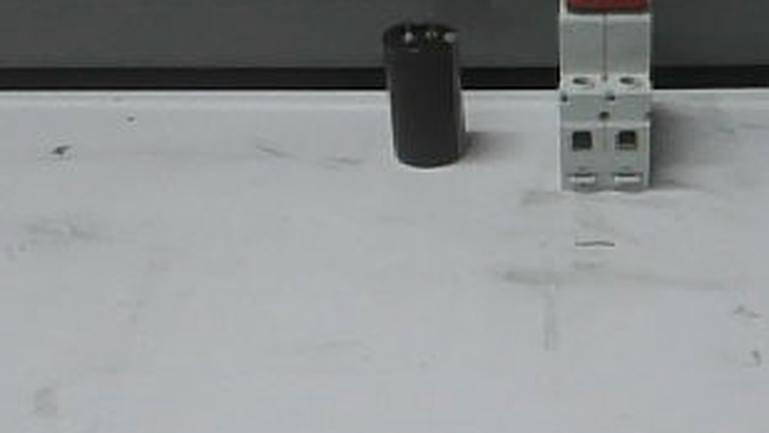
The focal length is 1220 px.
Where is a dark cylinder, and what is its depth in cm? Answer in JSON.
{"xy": [416, 48], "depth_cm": 47.1}
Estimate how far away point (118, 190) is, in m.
0.488
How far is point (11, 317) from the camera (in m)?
0.418
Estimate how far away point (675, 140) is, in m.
0.514
